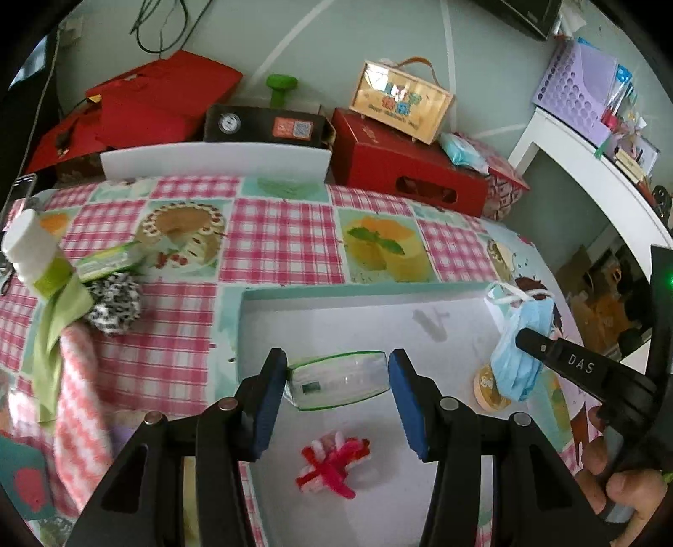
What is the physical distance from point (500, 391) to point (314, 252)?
0.236 metres

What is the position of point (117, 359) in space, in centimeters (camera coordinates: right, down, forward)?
(-18.6, 6.1, 15.6)

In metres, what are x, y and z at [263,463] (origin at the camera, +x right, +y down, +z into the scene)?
(-0.051, 0.124, 0.147)

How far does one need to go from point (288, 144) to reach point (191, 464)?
0.413m

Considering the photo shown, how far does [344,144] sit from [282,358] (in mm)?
458

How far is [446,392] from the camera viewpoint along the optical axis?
0.213m

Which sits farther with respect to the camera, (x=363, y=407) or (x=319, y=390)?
(x=363, y=407)

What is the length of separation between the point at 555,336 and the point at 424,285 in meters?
0.276

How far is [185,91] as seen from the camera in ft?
0.947

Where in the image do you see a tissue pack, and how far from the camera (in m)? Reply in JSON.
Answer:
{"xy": [338, 380], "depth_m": 0.113}

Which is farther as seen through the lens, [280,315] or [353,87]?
[353,87]

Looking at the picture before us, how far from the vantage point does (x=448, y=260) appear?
33.0cm

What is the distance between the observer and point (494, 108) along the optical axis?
52.8cm

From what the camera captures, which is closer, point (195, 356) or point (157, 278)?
point (195, 356)

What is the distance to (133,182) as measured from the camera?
0.882 ft

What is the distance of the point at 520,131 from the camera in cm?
57.3

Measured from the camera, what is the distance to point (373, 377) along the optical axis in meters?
0.115

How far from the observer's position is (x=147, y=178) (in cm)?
28.1
